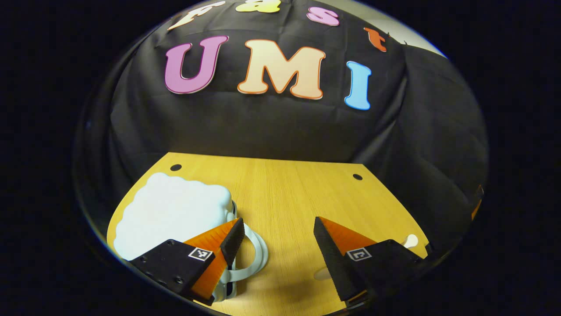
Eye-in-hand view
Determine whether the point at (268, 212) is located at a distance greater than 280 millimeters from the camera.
Yes

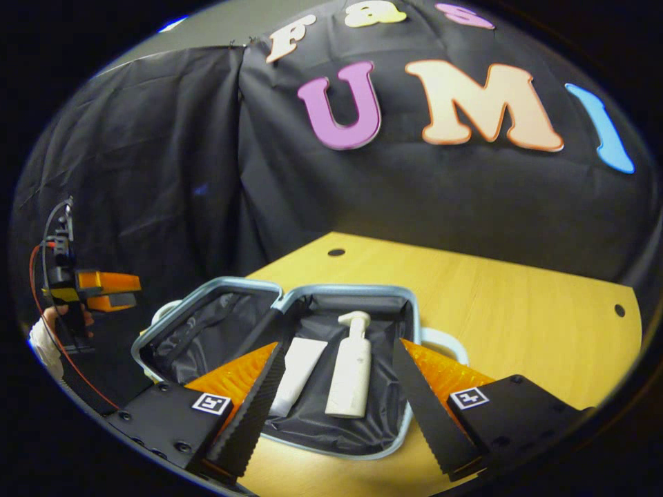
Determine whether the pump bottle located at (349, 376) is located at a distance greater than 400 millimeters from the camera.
No

